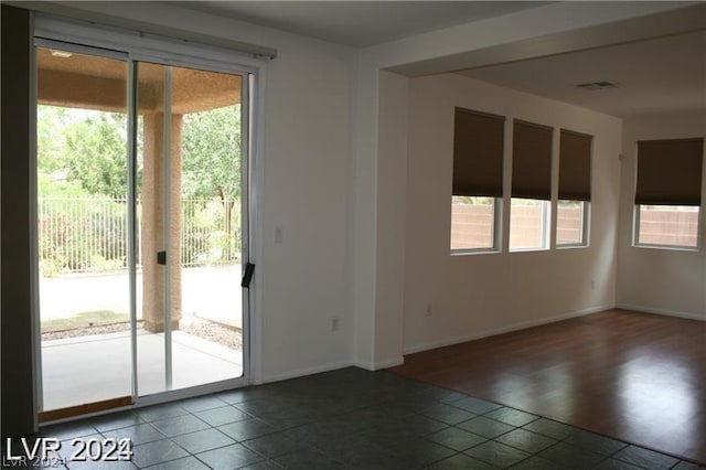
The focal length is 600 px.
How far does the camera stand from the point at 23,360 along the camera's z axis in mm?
3395

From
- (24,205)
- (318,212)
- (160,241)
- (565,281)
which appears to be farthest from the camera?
(565,281)

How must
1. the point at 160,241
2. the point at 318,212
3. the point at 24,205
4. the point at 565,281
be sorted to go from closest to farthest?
the point at 24,205, the point at 160,241, the point at 318,212, the point at 565,281

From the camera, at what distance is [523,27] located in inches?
149

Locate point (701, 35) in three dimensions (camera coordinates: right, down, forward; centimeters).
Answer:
(251, -143, 432)

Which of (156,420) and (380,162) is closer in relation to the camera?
(156,420)

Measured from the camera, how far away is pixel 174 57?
3.96 m

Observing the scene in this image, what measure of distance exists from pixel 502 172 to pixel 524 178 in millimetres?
443

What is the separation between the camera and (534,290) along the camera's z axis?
265 inches

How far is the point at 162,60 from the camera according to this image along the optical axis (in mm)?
3906

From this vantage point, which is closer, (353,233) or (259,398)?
(259,398)

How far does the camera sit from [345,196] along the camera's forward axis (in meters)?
4.95

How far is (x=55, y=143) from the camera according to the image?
11.7 feet

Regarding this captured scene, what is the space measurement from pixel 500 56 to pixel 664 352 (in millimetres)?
3425

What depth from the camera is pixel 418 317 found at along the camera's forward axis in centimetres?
548

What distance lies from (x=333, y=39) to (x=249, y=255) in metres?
1.78

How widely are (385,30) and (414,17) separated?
0.37m

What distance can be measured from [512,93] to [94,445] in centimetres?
504

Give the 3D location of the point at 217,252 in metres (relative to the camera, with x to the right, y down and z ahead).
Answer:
(-0.96, 0.12, 4.28)

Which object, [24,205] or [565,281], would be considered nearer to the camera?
[24,205]

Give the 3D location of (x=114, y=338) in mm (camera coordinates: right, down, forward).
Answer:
(-1525, 659, 3836)

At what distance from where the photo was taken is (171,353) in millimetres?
4055

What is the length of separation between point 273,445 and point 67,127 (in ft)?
7.30
